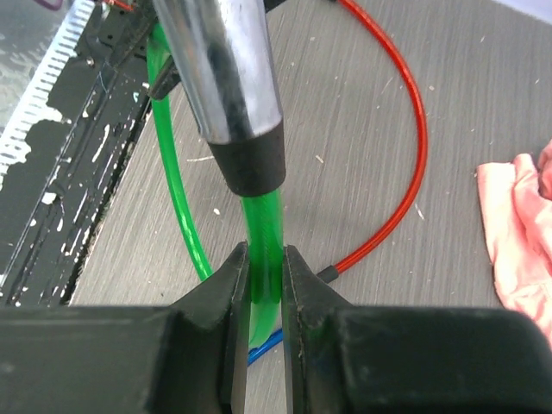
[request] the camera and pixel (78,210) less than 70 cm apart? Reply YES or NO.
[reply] YES.
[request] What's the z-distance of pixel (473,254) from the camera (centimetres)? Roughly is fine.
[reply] 46 cm.
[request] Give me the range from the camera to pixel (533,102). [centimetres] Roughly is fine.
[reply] 55 cm.
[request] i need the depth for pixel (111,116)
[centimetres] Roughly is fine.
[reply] 41 cm.
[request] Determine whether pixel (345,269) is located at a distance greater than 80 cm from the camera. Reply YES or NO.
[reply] NO.
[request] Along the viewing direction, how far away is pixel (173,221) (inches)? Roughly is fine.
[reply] 15 in.
